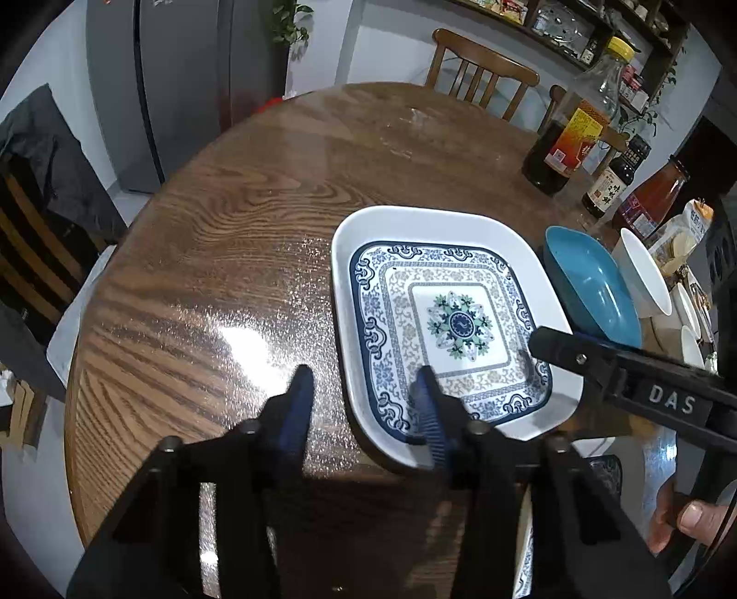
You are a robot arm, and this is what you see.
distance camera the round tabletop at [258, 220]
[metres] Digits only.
0.168
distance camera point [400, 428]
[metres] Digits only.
0.120
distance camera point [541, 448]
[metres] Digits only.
0.067
